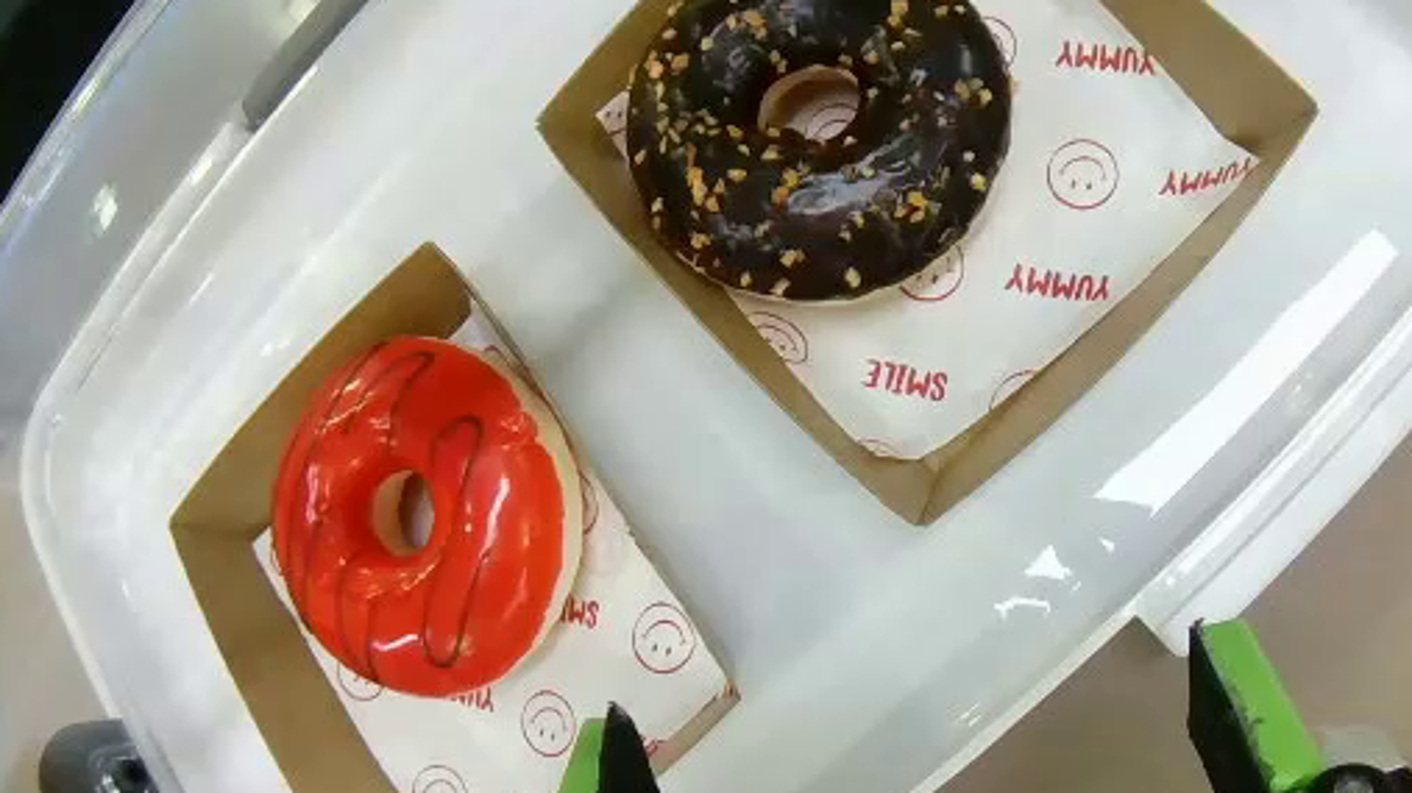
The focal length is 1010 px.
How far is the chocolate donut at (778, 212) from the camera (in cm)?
23.3
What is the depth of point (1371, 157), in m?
0.219
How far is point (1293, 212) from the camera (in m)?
0.224
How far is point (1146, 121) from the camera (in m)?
0.234
